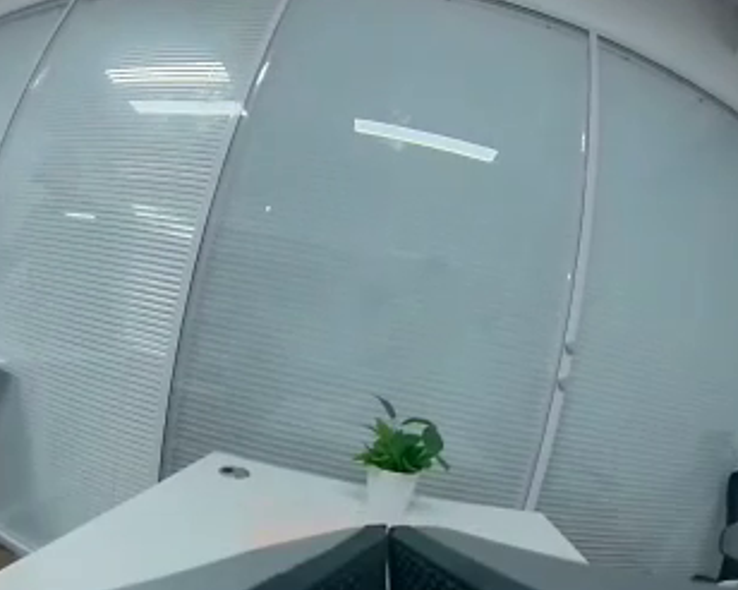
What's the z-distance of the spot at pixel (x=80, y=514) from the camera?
It's 91.3 centimetres away.
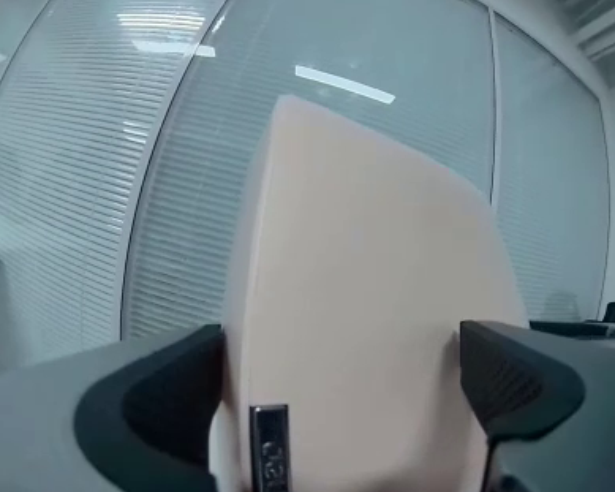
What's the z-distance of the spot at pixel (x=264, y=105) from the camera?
It's 62.3 centimetres away.
